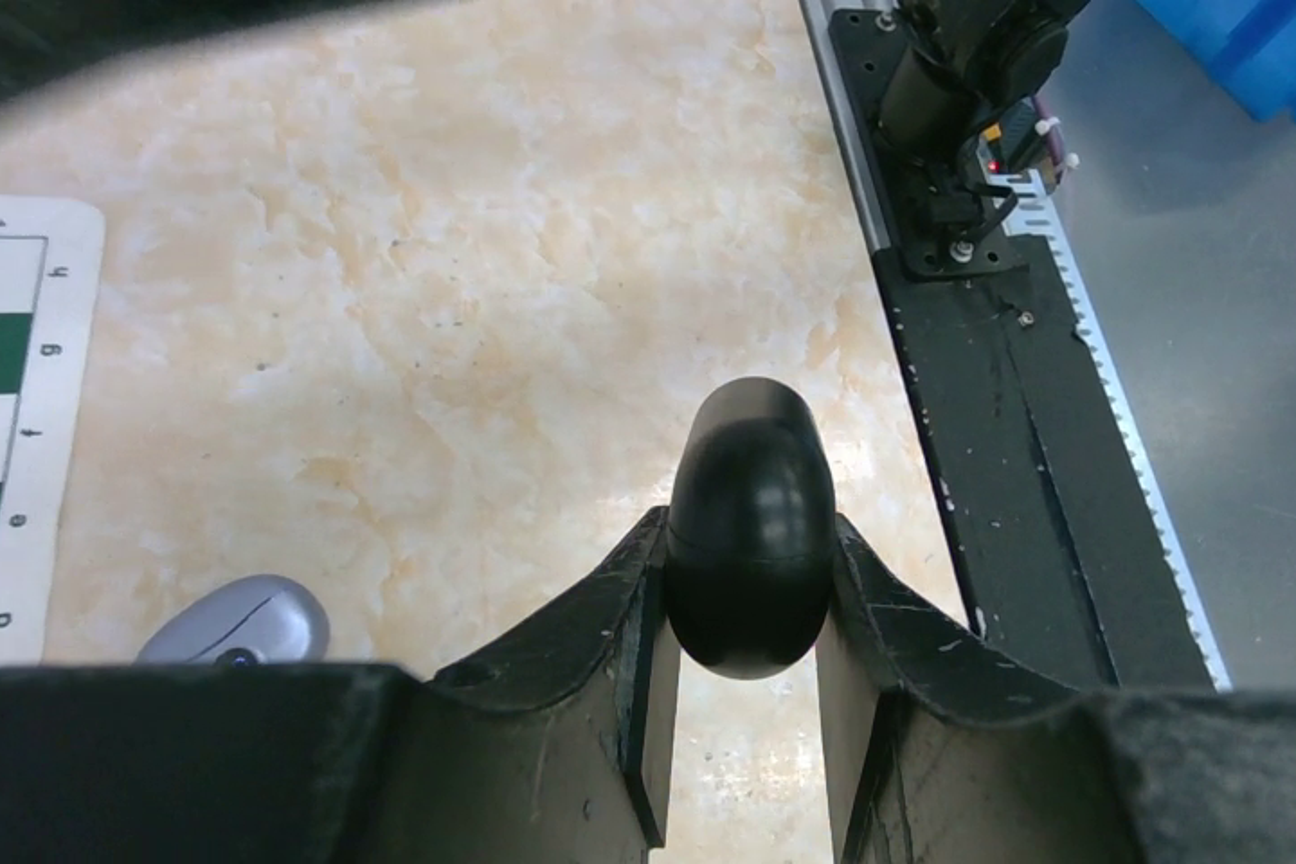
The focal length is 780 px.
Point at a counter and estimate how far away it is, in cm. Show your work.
Pixel: (474, 270)
Opposite edges: (87, 377), (874, 289)
Size in the image = √((874 - 87)² + (377 - 289)²) = 792 px
Actual size ≈ 36.6 cm
Depth = focal length · actual size / size in the image = 780 · 36.6 / 792 = 36.0 cm
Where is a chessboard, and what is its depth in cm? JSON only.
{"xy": [6, 398], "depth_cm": 30.8}
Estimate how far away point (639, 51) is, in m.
0.457
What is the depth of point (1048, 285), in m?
0.454
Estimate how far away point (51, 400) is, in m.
0.311
